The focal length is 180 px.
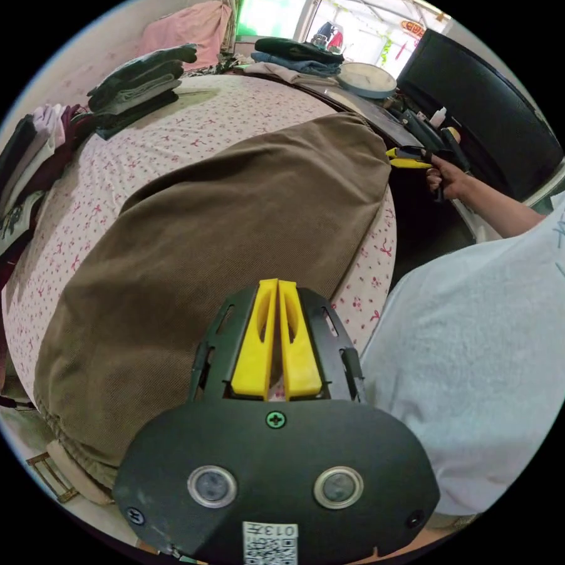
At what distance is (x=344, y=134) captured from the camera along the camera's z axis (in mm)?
305

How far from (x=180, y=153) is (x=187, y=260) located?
239 millimetres

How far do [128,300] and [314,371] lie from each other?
203mm

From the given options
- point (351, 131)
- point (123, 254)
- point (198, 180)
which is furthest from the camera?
point (351, 131)

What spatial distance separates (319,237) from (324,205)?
58 millimetres

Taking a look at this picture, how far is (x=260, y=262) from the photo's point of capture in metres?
0.19

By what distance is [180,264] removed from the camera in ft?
0.55

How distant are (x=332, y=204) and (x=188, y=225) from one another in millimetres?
200

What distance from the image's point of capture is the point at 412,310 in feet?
0.59

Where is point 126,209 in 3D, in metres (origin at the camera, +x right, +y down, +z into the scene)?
(-0.204, -0.097, 0.164)

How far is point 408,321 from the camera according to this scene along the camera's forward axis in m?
0.18

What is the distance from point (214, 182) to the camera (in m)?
0.20

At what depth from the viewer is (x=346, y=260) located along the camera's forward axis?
22.2 cm

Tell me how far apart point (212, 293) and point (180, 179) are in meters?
0.16

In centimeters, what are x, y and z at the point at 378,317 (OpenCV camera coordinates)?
(13.7, 5.0, 22.6)

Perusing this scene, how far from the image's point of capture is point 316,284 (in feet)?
0.67

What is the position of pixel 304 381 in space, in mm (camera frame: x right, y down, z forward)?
(9, 39, 63)

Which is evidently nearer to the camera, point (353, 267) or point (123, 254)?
point (123, 254)

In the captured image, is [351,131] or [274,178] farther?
[351,131]

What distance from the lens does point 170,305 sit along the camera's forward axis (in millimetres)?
157

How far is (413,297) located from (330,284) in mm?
115

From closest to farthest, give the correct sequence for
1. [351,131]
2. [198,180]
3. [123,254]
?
[123,254] → [198,180] → [351,131]

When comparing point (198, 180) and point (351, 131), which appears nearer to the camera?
point (198, 180)
